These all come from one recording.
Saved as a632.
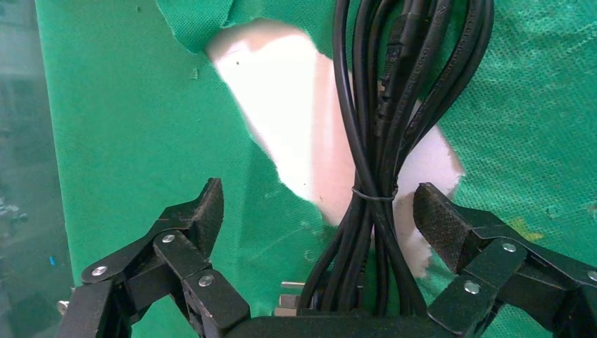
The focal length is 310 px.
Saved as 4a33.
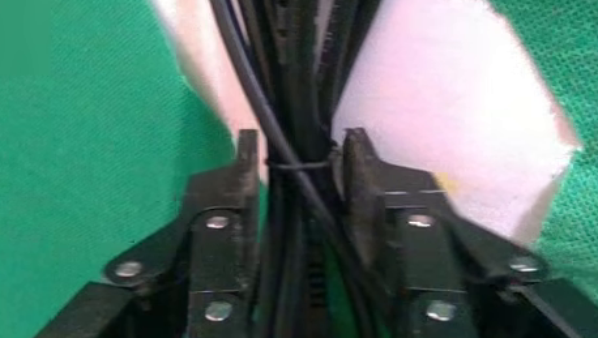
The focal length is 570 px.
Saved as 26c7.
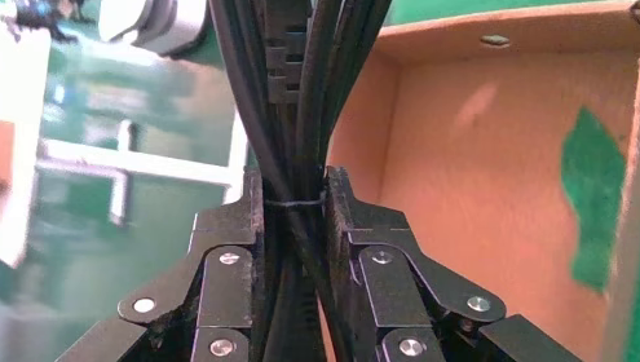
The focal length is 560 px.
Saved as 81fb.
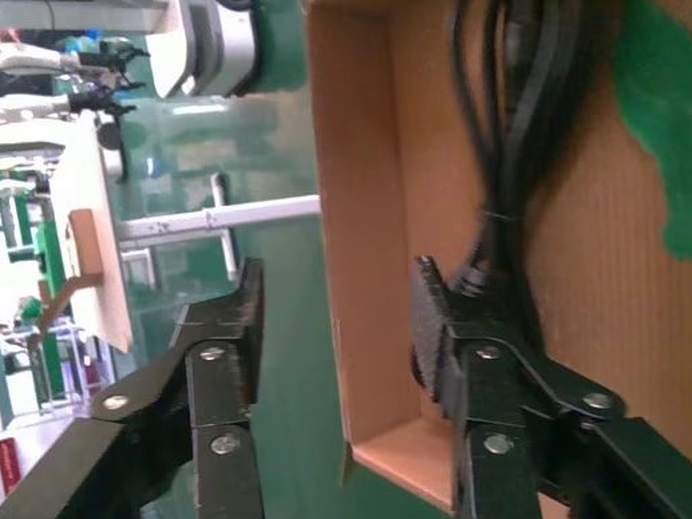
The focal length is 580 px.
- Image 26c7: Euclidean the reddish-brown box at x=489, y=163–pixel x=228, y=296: 241 millimeters
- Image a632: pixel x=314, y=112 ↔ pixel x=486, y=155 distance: 83 millimeters
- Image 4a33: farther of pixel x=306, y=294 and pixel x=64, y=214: pixel x=64, y=214
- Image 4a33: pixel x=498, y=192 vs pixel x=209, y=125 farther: pixel x=209, y=125
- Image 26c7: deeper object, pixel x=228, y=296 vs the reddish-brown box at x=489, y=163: the reddish-brown box at x=489, y=163
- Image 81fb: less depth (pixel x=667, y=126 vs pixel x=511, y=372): pixel x=511, y=372
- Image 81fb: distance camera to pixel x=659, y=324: 211 millimeters
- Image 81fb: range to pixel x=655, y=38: 194 millimeters
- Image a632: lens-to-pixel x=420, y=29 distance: 115 millimeters
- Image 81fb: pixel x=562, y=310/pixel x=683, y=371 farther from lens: pixel x=562, y=310
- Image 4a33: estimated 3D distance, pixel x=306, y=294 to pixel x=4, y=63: 159 millimeters
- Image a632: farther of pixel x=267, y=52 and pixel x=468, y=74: pixel x=267, y=52
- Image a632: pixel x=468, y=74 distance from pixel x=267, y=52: 100 millimeters
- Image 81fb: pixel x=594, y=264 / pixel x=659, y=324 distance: 31 millimeters
